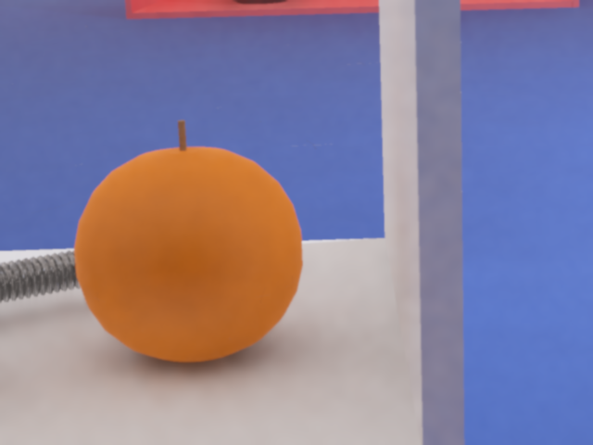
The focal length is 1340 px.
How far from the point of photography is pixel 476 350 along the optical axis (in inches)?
19.50

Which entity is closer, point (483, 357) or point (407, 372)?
point (407, 372)

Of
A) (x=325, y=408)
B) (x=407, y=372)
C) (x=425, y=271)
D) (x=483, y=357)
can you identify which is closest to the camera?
(x=425, y=271)

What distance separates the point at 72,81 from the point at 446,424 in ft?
2.889

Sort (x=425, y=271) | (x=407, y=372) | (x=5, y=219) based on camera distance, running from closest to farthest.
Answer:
(x=425, y=271)
(x=407, y=372)
(x=5, y=219)

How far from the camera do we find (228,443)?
0.395 metres

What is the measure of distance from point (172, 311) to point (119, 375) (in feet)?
0.130

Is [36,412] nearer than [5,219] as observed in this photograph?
Yes

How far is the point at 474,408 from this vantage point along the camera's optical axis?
0.443 m

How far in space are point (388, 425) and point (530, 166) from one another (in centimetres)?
41.5

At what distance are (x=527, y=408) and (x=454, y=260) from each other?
0.318 feet

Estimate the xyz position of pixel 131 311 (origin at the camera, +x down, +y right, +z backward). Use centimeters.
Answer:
(2.9, -5.4, -43.3)

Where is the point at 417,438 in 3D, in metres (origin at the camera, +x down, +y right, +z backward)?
(0.063, 0.036, -0.393)

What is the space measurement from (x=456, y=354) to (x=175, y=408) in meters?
0.099

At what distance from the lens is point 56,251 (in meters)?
0.607

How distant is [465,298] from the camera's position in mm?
555

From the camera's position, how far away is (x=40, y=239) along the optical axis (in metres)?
0.675

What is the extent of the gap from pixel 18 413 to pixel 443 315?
0.473 ft

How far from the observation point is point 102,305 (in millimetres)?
441

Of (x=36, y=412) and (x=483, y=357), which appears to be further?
(x=483, y=357)

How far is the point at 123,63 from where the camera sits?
4.279 ft

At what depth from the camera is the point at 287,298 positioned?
45.1 cm

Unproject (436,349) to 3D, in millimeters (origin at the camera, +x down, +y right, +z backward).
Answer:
(36, 39, -372)
